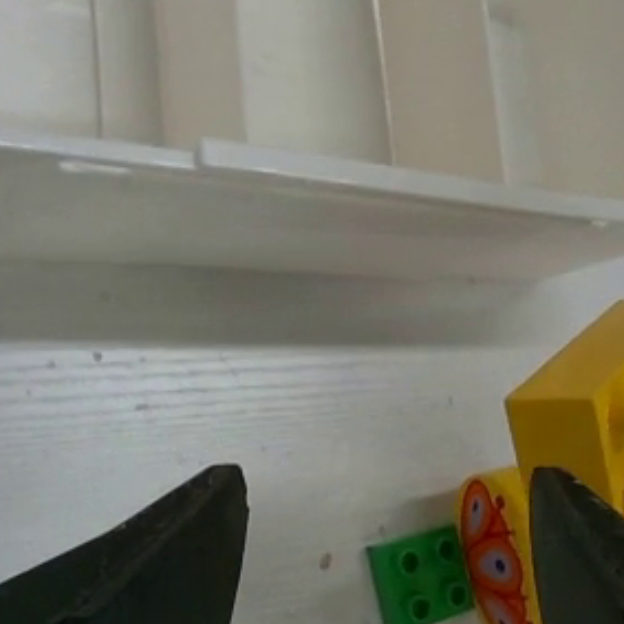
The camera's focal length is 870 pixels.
Operator: Imagine a barrier running down the left edge of the frame. Which would be nearer to it sideways, the small green square plastic brick @ (x=420, y=572) or the yellow-orange lego @ (x=592, y=417)?
(A) the yellow-orange lego
(B) the small green square plastic brick
Robot: (B) the small green square plastic brick
Operator: Scanning the image right to left, which of the yellow-orange lego @ (x=592, y=417) or the small green square plastic brick @ (x=420, y=572) would the arm reach last?
(A) the yellow-orange lego
(B) the small green square plastic brick
Robot: (B) the small green square plastic brick
Operator: If you set aside whichever of the yellow-orange lego @ (x=592, y=417) and the small green square plastic brick @ (x=420, y=572) is farther from the camera, is the small green square plastic brick @ (x=420, y=572) what remains?
(A) yes
(B) no
Robot: (B) no
